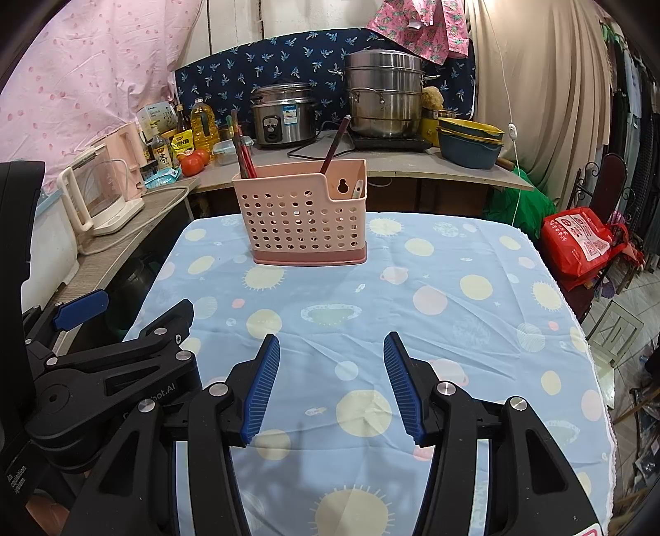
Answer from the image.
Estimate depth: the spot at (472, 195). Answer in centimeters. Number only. 78.8
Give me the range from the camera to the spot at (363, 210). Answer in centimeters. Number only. 34.4
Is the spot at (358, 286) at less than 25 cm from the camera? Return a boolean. false
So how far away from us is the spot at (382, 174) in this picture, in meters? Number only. 0.648
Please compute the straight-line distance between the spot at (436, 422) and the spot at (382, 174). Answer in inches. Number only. 26.6
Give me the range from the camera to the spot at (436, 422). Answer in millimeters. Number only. 65
